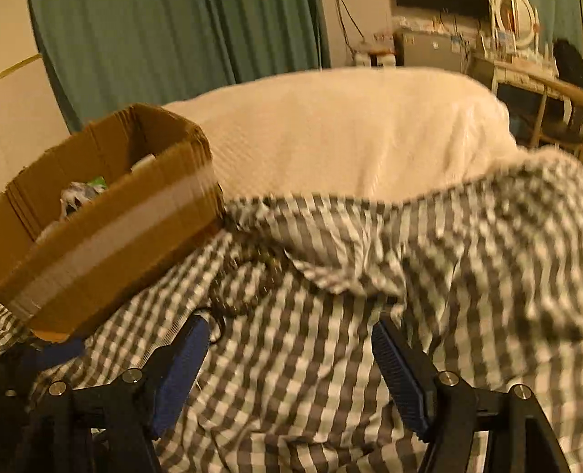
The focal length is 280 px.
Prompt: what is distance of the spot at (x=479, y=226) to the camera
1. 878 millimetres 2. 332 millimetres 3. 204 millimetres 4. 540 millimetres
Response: 3

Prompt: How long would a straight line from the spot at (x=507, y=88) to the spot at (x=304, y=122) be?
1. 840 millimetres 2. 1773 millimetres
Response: 2

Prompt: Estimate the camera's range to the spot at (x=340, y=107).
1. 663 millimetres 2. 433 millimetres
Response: 2

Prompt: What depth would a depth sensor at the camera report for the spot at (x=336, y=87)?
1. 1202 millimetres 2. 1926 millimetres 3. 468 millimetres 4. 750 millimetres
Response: 3

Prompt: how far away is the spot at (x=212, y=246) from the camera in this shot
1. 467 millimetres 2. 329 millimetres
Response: 2

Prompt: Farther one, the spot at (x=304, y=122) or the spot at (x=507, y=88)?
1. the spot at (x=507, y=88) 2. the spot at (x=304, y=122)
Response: 1

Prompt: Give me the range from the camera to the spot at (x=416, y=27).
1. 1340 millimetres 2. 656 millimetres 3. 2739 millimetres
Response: 1

